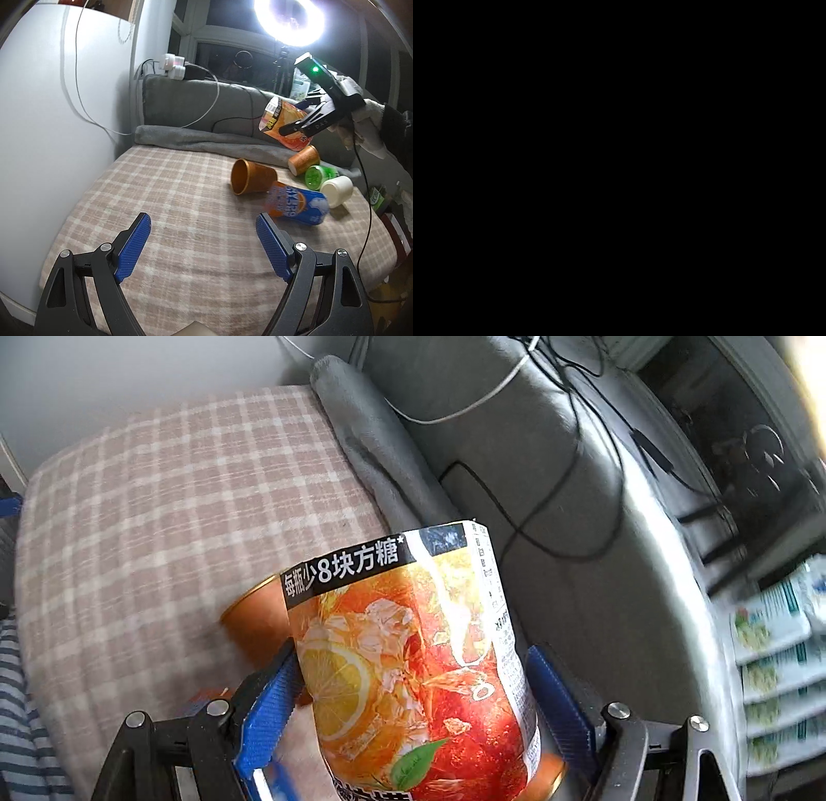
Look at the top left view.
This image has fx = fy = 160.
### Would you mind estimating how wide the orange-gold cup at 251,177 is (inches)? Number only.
2.3

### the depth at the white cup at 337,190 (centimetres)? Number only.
26.9

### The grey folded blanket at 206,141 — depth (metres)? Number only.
0.449

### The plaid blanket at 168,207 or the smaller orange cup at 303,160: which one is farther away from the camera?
smaller orange cup

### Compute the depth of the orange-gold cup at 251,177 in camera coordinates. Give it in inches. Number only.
11.0

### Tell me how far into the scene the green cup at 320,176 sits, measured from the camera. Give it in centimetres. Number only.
32.8

